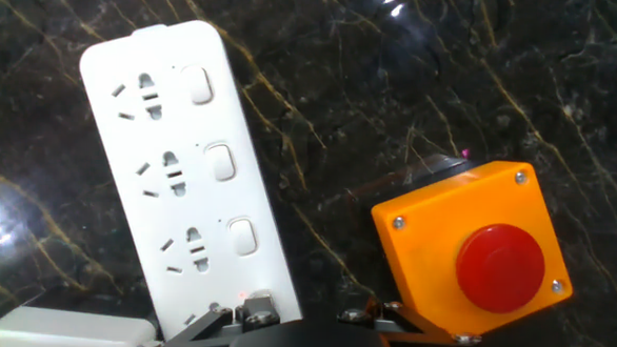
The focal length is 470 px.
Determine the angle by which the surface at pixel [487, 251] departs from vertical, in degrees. 78
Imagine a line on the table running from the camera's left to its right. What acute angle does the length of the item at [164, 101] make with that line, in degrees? 74
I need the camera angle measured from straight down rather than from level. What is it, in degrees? 6
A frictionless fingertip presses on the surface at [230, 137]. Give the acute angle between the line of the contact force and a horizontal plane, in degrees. 87
